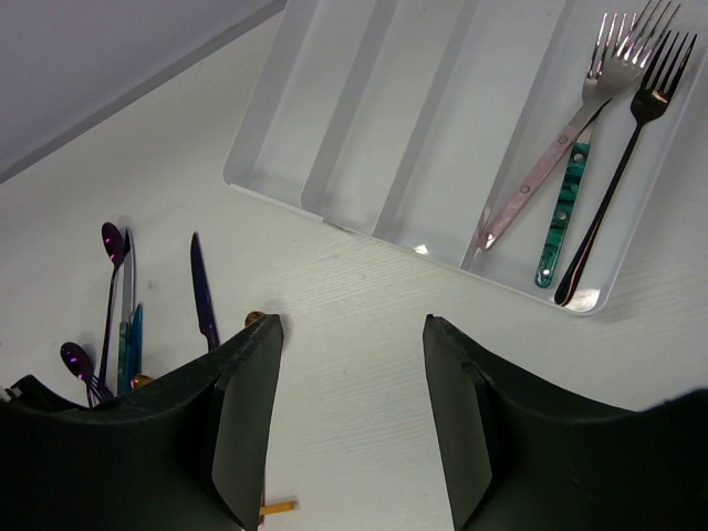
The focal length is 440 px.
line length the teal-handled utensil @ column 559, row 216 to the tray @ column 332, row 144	21.9cm.
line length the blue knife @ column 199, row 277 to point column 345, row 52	28.7cm.
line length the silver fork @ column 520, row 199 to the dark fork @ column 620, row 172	7.2cm.
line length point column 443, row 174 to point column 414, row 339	14.7cm.
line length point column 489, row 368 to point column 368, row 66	40.2cm.
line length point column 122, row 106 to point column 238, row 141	26.2cm.
